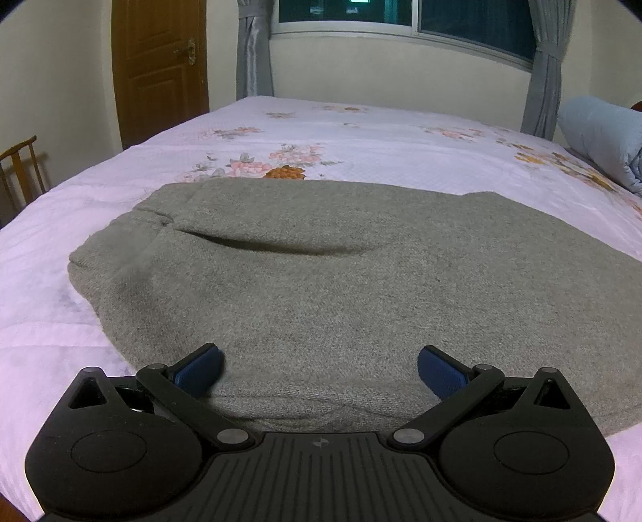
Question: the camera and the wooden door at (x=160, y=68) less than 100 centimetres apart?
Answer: No

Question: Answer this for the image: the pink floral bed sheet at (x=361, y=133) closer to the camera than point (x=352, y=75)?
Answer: Yes

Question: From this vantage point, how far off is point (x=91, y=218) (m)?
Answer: Approximately 0.26 metres

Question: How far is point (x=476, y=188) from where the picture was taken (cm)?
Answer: Approximately 33 centimetres

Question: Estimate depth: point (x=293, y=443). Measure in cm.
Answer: Approximately 6 centimetres

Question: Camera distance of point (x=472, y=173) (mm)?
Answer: Approximately 376 millimetres

